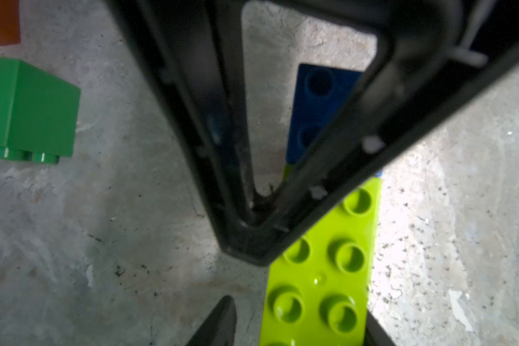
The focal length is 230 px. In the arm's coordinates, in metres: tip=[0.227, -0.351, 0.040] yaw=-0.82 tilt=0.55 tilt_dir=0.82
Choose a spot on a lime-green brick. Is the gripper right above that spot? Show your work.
Lime-green brick: at (19, 104)
Where the gripper would land: (289, 303)
Error right in the picture ≈ -0.127 m
Error up in the picture ≈ 0.082 m
Picture right, in the arm's axes = (cos(yaw), sin(yaw)) = (cos(-0.82), sin(-0.82)) = (0.682, -0.731)
Picture up, in the arm's axes = (-sin(yaw), cos(yaw)) = (0.731, 0.682)
Move = error right × picture right + error up × picture up = -0.127 × (0.682, -0.731) + 0.082 × (0.731, 0.682) = (-0.027, 0.149) m
Target = tip + move = (0.227, -0.351) + (-0.027, 0.149) = (0.200, -0.202) m
Distance to move = √((-0.027)² + 0.149²) = 0.151 m
Lined up (within 0.02 m)? 0.151 ≥ 0.02, so no
